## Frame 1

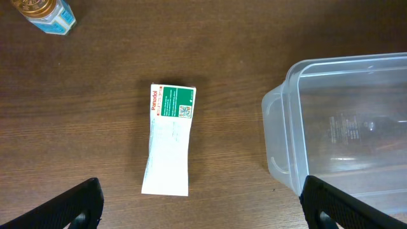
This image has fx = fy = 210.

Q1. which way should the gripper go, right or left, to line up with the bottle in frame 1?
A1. Left

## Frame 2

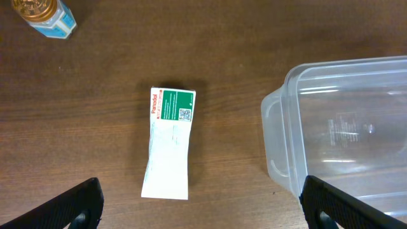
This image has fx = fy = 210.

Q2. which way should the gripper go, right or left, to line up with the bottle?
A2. Left

